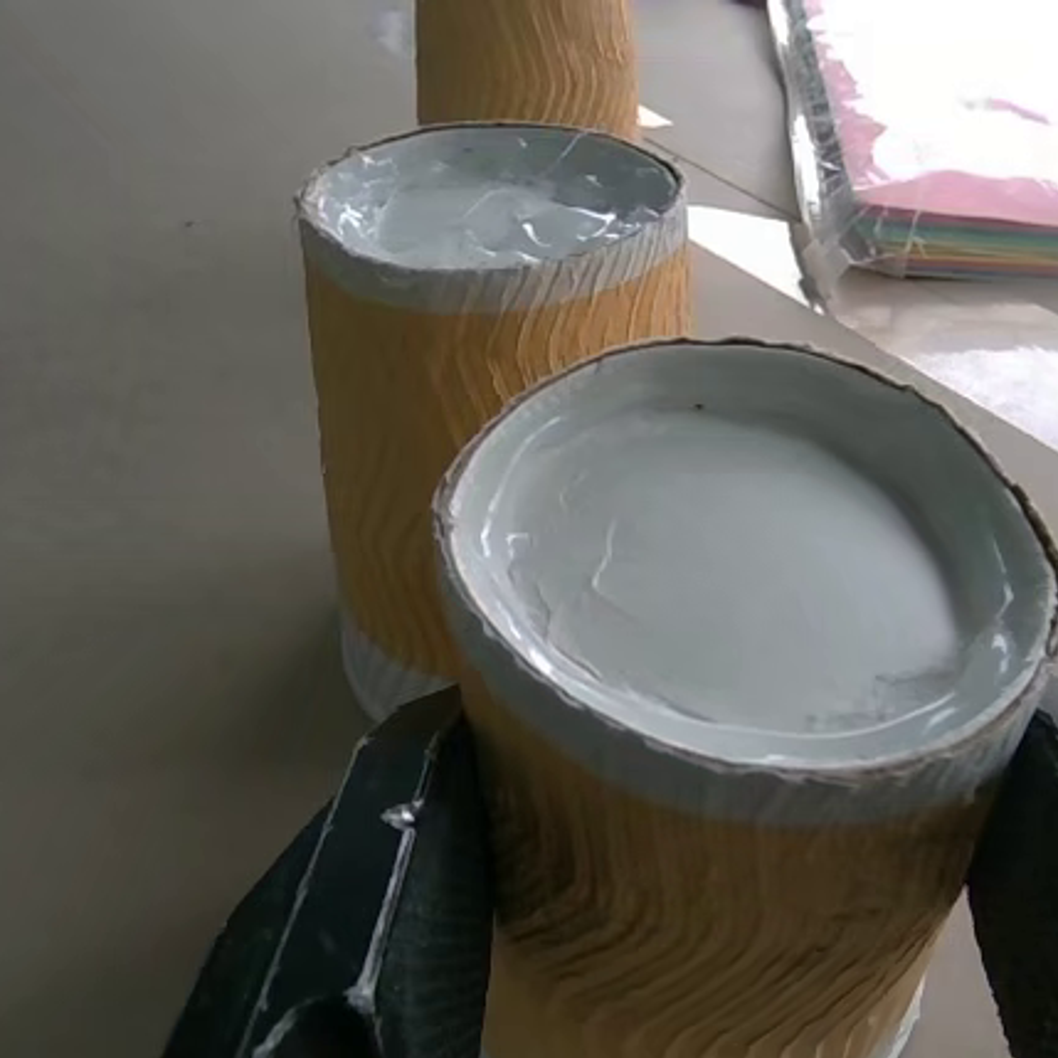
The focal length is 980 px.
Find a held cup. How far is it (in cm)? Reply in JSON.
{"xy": [753, 741], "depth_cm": 6.9}
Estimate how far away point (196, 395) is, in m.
0.234
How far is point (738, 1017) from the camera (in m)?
0.084
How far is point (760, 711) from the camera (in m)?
0.073
